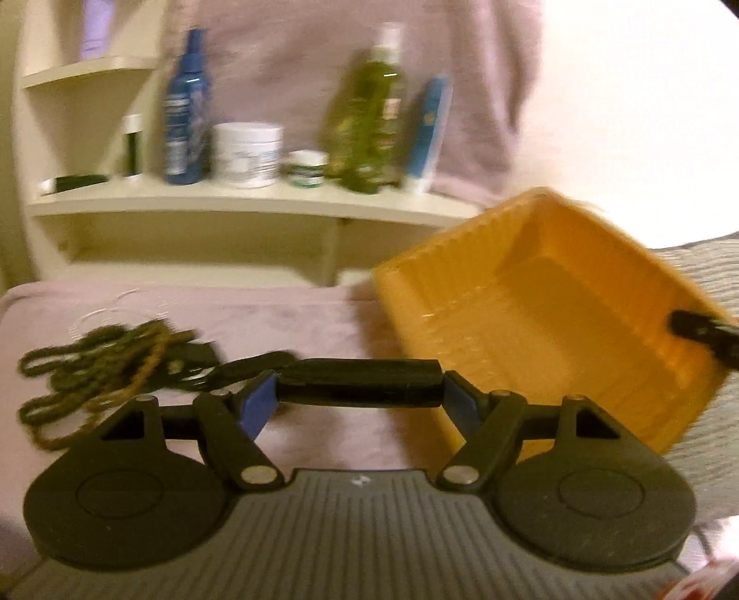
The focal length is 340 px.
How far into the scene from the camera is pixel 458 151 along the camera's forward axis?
365 mm

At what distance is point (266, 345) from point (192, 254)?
179 millimetres

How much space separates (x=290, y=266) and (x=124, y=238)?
211 millimetres

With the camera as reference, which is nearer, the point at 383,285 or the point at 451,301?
the point at 383,285

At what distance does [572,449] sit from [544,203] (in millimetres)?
303

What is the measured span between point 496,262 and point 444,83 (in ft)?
0.627

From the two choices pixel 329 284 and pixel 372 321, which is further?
pixel 329 284

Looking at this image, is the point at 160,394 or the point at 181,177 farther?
the point at 181,177

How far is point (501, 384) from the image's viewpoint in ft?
0.819

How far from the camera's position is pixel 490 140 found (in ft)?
1.180

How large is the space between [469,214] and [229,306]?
260 mm

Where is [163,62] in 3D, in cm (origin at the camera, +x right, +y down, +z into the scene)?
(-19.8, -23.1, 24.1)

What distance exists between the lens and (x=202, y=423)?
78 millimetres

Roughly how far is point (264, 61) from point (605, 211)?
0.465 meters

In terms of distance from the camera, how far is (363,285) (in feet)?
1.160

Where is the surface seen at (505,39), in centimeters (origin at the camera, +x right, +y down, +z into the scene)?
(16.5, -29.0, 28.8)

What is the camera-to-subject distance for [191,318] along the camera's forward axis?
26.6 centimetres

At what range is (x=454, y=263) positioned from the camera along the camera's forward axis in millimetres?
321

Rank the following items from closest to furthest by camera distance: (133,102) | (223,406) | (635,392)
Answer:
1. (223,406)
2. (635,392)
3. (133,102)

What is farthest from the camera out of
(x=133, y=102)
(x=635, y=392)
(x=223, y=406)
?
(x=133, y=102)

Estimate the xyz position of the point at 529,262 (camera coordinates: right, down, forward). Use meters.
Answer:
(0.174, -0.033, 0.326)

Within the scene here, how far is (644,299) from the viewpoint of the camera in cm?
20.2

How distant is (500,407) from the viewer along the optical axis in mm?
89
